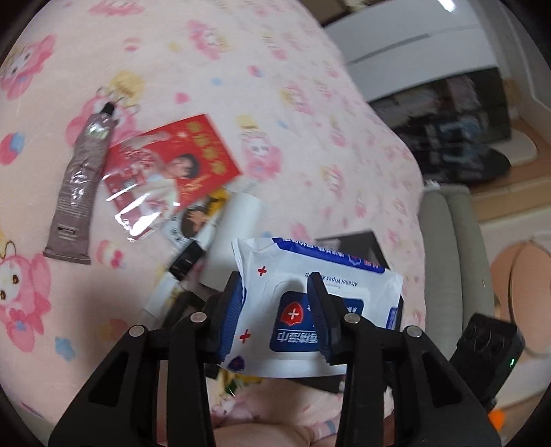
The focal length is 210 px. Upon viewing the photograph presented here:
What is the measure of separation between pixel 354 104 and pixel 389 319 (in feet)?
2.55

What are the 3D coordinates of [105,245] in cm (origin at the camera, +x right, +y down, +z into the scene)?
(-13.4, 1.6, 12.8)

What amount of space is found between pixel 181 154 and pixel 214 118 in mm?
73

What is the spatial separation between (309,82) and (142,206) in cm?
49.8

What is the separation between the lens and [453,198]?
1.09 m

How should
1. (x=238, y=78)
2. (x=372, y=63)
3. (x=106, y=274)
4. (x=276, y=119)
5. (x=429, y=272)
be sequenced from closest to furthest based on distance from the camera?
(x=106, y=274) < (x=238, y=78) < (x=276, y=119) < (x=429, y=272) < (x=372, y=63)

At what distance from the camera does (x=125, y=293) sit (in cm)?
13.3

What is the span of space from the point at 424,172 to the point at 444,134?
1.543 feet

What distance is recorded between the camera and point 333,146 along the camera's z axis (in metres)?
0.46

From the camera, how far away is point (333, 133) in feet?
1.56

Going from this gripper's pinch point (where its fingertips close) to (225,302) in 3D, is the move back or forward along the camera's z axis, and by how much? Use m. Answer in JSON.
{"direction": "back", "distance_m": 0.045}

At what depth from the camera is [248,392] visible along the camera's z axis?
7.99 inches

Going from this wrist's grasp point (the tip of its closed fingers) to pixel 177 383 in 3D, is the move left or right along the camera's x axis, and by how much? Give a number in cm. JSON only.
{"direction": "left", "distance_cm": 2.7}

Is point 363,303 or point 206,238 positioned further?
point 206,238

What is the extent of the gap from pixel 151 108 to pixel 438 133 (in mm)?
2199

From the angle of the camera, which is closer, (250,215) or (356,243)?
(250,215)

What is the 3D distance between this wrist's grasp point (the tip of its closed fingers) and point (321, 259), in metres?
0.03

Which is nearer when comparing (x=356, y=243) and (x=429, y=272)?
(x=356, y=243)

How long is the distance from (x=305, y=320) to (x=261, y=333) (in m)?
0.03

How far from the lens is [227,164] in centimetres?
22.1

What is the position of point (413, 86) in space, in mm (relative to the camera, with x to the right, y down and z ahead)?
(1167, -1159, 1196)

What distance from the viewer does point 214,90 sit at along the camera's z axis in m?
0.23

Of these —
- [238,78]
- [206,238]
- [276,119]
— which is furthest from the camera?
[276,119]

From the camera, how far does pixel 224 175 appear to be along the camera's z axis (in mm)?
216

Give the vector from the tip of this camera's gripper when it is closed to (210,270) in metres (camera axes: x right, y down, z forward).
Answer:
(-0.058, 0.008, 0.056)

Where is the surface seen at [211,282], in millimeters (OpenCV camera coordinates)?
(-57, 52, 182)

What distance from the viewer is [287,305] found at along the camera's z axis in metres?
0.12
